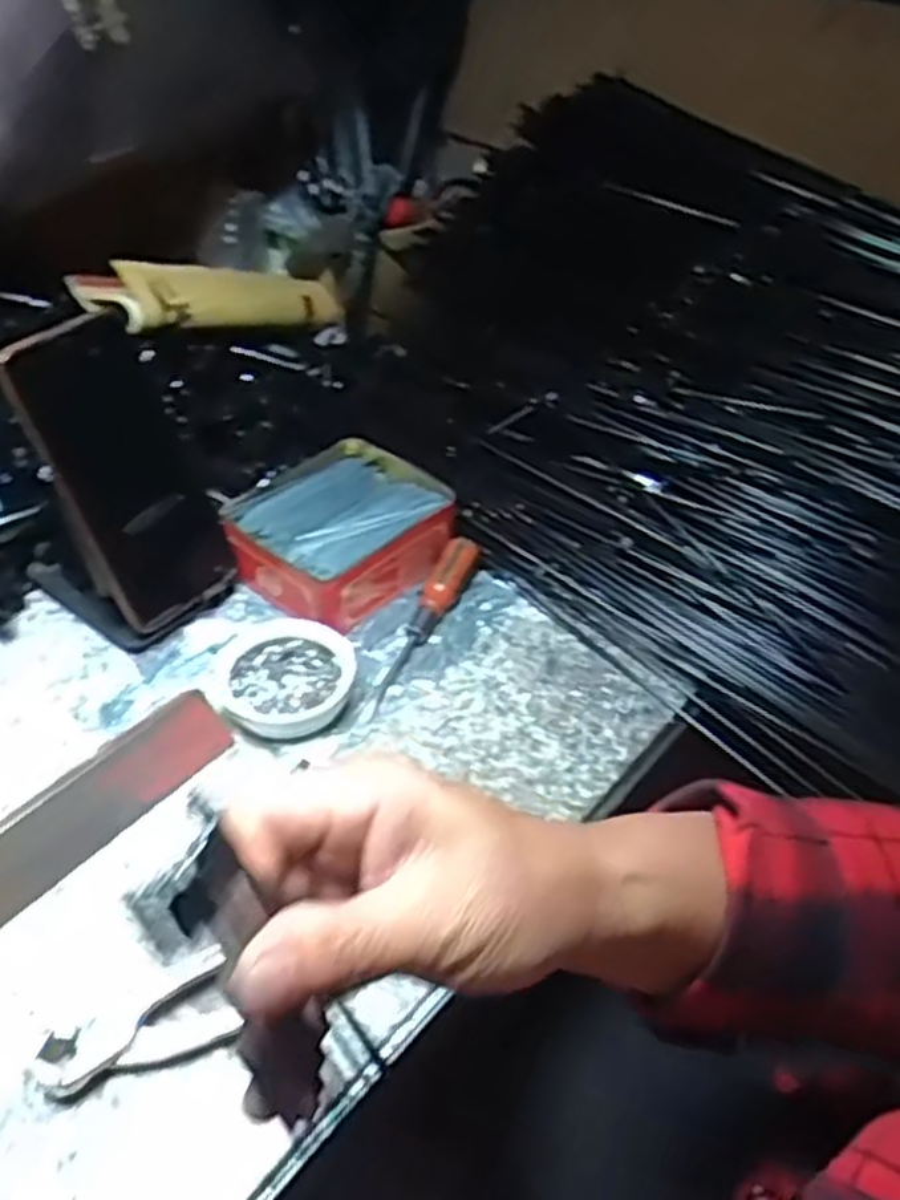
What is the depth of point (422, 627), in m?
0.551
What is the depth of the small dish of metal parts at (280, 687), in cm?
51.7
